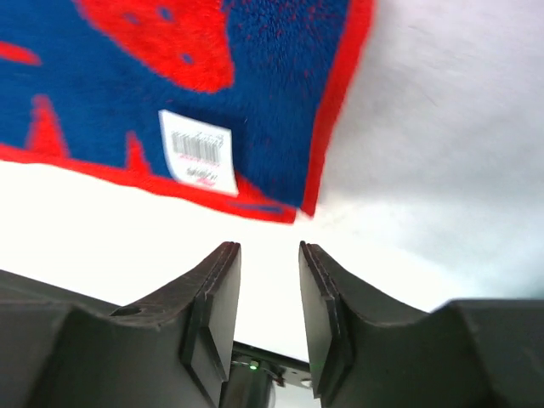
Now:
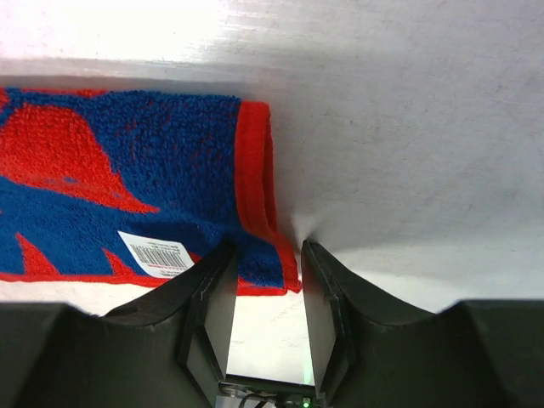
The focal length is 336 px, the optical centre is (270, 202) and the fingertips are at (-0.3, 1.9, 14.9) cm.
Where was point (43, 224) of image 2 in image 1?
[77, 89]
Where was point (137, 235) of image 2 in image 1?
[182, 117]
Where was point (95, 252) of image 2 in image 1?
[118, 137]
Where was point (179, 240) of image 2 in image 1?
[230, 128]
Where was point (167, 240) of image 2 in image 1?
[217, 125]
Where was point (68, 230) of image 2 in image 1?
[102, 102]
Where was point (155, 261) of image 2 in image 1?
[190, 152]
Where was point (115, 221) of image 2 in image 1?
[161, 98]
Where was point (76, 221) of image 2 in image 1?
[116, 91]
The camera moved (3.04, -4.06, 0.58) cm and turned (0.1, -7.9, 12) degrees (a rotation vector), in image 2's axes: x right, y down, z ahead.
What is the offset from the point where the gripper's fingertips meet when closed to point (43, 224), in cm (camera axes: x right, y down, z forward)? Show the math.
Match in image 1: (77, 89)
Lens distortion: small
Corrected for the turn = (77, 89) rotated by (-0.1, 7.9, -12) degrees = (117, 132)
Parallax in y = 132 − 224 = -92 px
Pixels from centre = 132 − 202 = -70 px
Depth = (focal length × move down − pixels from centre × move ahead) ÷ parallax = (336 × (-4.06) − (-70) × 0.58) ÷ (-92) = (-1364.16 − (-40.6)) ÷ (-92) = -1323.56 ÷ (-92) = 14.4 cm
Right of the camera = (x − centre x) × depth ÷ focal length = (43 − 270) × 14.4 ÷ 336 = -9.7 cm
Down from the camera = (y − centre y) × depth ÷ focal length = (224 − 202) × 14.4 ÷ 336 = 0.9 cm
Offset = (right, down, depth) − fingertips = (-9.7, 0.9, 14.4) − (-0.3, 1.9, 14.9) = (-9.4, -1.0, -0.5) cm
Would the fingertips close on that exact spot? no
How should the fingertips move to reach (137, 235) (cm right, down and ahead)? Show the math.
Match in image 1: (182, 117)
Lens distortion: small
Corrected for the turn = (182, 117) rotated by (-0.1, 7.9, -12) degrees = (215, 135)
Parallax in y = 135 − 235 = -100 px
Pixels from centre = 135 − 202 = -67 px
Depth = (focal length × move down − pixels from centre × move ahead) ÷ parallax = (336 × (-4.06) − (-67) × 0.58) ÷ (-100) = (-1364.16 − (-38.86)) ÷ (-100) = -1325.3 ÷ (-100) = 13.3 cm
Right of the camera = (x − centre x) × depth ÷ focal length = (137 − 270) × 13.3 ÷ 336 = -5.3 cm
Down from the camera = (y − centre y) × depth ÷ focal length = (235 − 202) × 13.3 ÷ 336 = 1.3 cm
Offset = (right, down, depth) − fingertips = (-5.3, 1.3, 13.3) − (-0.3, 1.9, 14.9) = (-5.0, -0.6, -1.6) cm
Would the fingertips close on that exact spot? maybe
